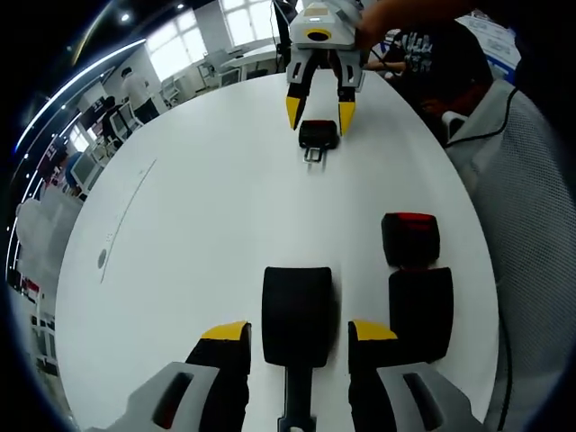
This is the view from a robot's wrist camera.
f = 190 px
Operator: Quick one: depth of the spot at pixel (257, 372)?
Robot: Roughly 4.9 inches.
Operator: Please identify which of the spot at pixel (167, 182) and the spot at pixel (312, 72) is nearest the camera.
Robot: The spot at pixel (312, 72).
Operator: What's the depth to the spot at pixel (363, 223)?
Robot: Roughly 7.1 inches.
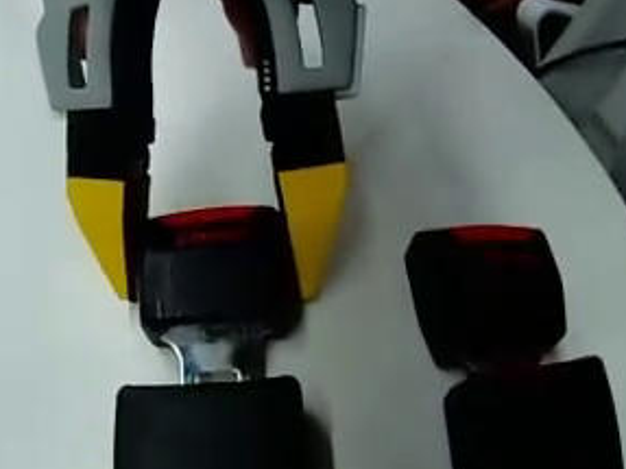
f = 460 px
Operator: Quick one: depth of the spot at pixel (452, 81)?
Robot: Roughly 10.3 inches.
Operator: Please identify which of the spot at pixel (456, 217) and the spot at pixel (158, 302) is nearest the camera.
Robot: The spot at pixel (158, 302).
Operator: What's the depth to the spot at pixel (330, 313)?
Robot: Roughly 6.4 inches.
